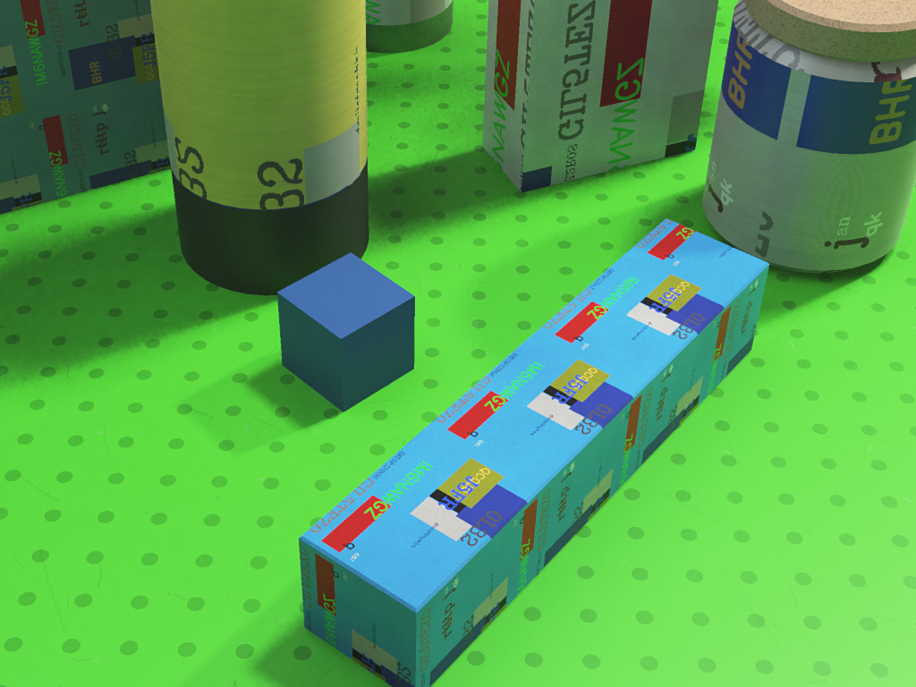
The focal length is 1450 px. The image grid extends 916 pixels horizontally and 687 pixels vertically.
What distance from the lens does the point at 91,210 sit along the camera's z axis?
1.964 feet

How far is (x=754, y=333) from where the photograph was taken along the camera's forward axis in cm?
53.6

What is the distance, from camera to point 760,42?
0.531 metres

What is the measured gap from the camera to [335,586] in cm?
41.4

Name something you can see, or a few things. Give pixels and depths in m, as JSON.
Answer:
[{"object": "box", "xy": [526, 457], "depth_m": 0.438}]

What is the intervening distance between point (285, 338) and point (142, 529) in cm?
8.9

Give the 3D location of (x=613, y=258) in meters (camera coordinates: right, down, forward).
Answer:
(0.062, -0.034, 0.584)

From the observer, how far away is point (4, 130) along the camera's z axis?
0.572m

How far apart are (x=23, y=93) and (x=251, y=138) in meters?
0.114

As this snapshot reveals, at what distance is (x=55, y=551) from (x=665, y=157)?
0.320 meters

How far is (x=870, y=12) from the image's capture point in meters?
0.513

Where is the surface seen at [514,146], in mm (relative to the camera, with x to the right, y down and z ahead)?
(24, -83, 609)

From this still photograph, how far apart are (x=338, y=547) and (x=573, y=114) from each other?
0.258m

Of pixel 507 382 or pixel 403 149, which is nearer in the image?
pixel 507 382

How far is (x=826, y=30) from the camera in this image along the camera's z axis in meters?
0.510

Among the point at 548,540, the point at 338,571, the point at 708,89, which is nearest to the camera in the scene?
the point at 338,571

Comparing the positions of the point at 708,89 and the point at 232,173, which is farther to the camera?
the point at 708,89

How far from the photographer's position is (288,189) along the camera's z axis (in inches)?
20.83
